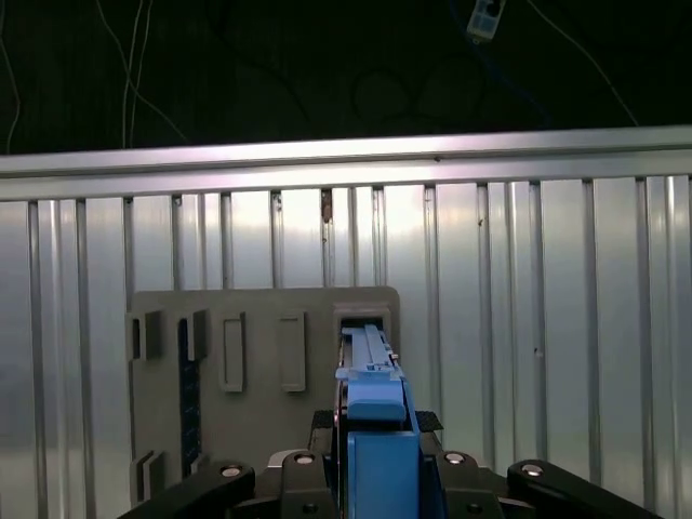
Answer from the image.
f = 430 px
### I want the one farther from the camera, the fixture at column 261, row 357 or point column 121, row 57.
point column 121, row 57

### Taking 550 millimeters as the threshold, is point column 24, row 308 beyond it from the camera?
no

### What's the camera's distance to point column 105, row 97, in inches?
47.4

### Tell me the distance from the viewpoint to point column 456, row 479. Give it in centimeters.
10.5

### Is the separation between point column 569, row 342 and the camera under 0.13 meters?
no

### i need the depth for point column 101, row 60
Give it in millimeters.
1205

